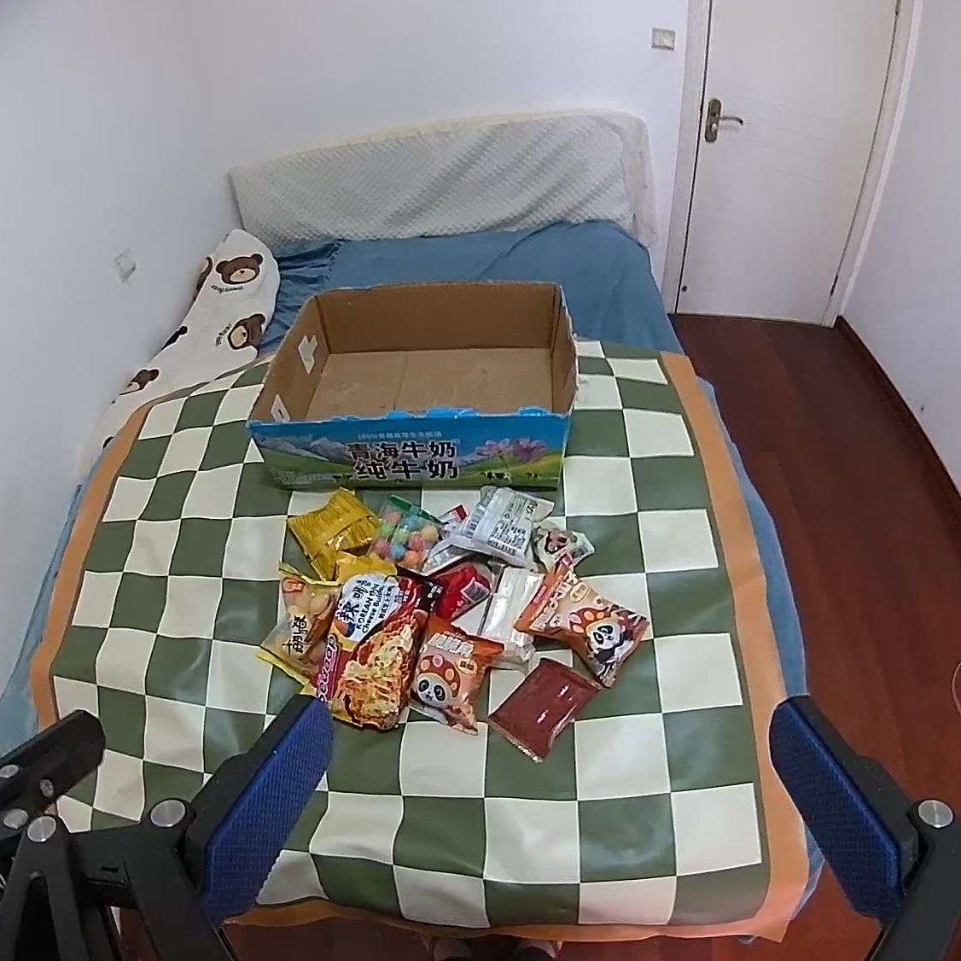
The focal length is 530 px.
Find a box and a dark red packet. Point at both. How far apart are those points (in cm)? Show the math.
Box: at (427, 371), depth: about 59.4 cm
Dark red packet: at (546, 706), depth: about 42.7 cm
Gap in the image plane: about 37.2 cm
Depth gap = 59.4 - 42.7 = 16.7 cm
Straight-line distance = sqrt(gap in the image plane^2 + depth gap^2) = sqrt(37.2^2 + 16.7^2) = 40.8 cm
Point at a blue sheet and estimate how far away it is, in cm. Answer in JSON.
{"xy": [486, 260], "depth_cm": 144.8}
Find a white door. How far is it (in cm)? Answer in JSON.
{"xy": [794, 132], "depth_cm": 131.1}
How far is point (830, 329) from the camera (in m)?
2.075
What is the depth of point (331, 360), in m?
0.602
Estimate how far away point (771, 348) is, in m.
1.947
